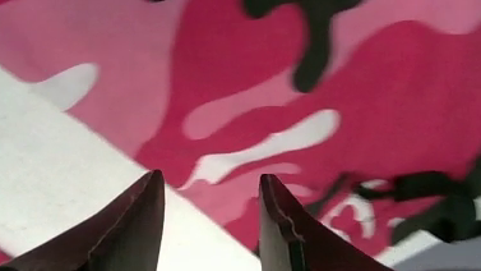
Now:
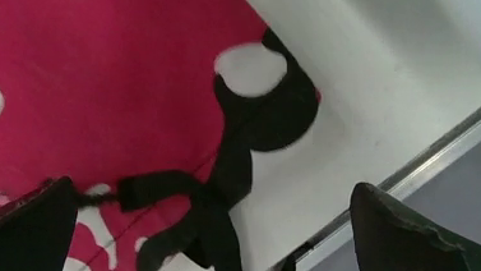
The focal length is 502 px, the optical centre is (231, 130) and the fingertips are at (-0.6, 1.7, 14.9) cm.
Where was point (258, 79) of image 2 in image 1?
out of view
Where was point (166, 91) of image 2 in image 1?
[461, 121]
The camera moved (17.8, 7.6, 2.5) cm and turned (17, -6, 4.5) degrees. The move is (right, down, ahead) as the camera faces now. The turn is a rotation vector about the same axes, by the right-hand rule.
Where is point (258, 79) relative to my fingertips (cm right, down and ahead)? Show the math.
In image 1: out of view, so can't triangulate
Depth by eye ≈ 21.2 cm
Right of the camera = (x − centre x) × depth / focal length = (258 − 231) × 21.2 / 502 = 1.1 cm
Down from the camera = (y − centre y) × depth / focal length = (79 − 130) × 21.2 / 502 = -2.2 cm
From the fingertips = (right, down, depth) − fingertips = (1.1, -2.2, 21.2) − (-0.6, 1.7, 14.9) = (1.7, -3.9, 6.3) cm
If I closed now, would that point be between the fingertips? no
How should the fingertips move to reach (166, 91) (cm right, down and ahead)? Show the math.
In image 1: (461, 121)
Lens distortion: small
Corrected for the turn = (461, 121) rotated by (-17, 6, -4.5) degrees = (543, 255)
Parallax in x = 543 − 166 = 377 px
Pixels from centre = 543 − 231 = 312 px
Depth = (focal length × move right − pixels from centre × move ahead) / parallax = (502 × 17.8 − 312 × 2.5) / 377 = (8935.6 − 780) / 377 = 8155.6 / 377 = 21.6 cm
Right of the camera = (x − centre x) × depth / focal length = (166 − 231) × 21.6 / 502 = -2.8 cm
Down from the camera = (y − centre y) × depth / focal length = (91 − 130) × 21.6 / 502 = -1.7 cm
From the fingertips = (right, down, depth) − fingertips = (-2.8, -1.7, 21.6) − (-0.6, 1.7, 14.9) = (-2.2, -3.4, 6.7) cm
If I closed now, would that point be between the fingertips? no
